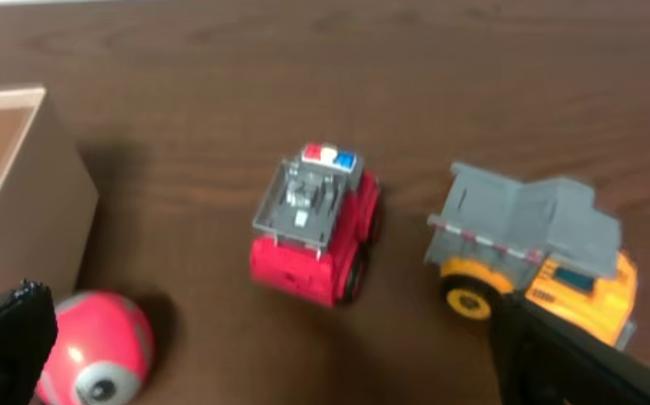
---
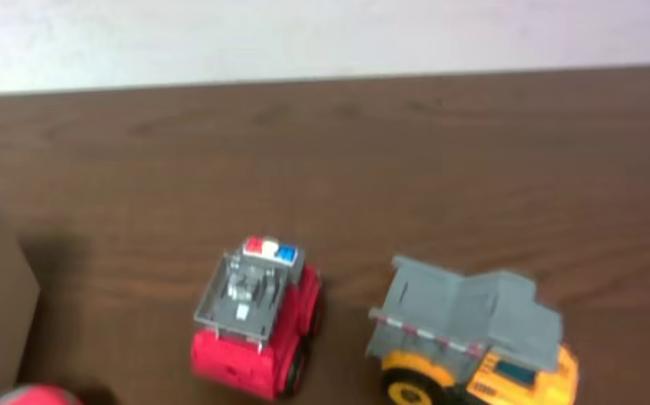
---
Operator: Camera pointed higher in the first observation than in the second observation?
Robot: No
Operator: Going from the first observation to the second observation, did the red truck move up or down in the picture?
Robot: Down
